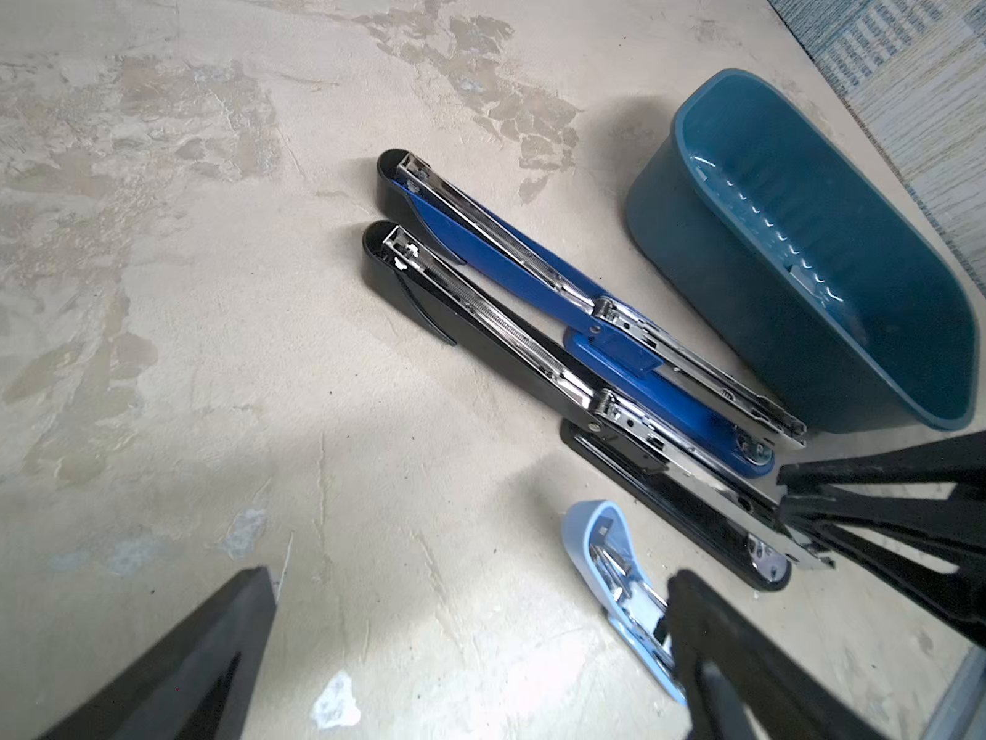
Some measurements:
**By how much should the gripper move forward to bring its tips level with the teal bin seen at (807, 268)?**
11.1 in

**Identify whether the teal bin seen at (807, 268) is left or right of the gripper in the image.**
Right

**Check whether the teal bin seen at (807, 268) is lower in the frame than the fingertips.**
No

